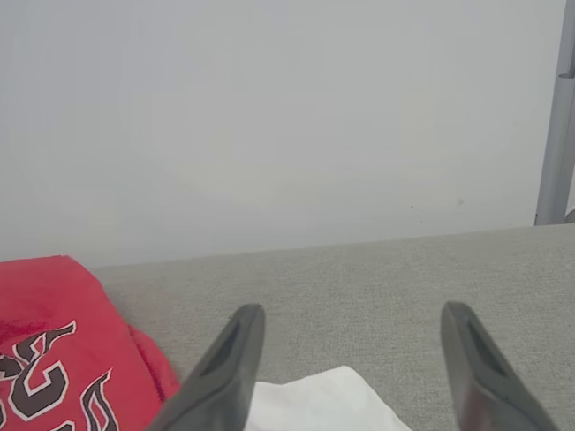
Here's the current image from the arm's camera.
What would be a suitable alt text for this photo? A gripper reaches over a grey surface with red and white fabric on it, in front of a pale wall.
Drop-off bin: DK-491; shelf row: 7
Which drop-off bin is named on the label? The drop-off bin is DK-491.
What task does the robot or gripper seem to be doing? Handling cloth items
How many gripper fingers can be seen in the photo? Two gripper fingers can be seen.
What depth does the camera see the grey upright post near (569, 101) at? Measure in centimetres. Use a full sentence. In camera coordinates, the grey upright post near (569, 101) has a depth of 55.6 cm.
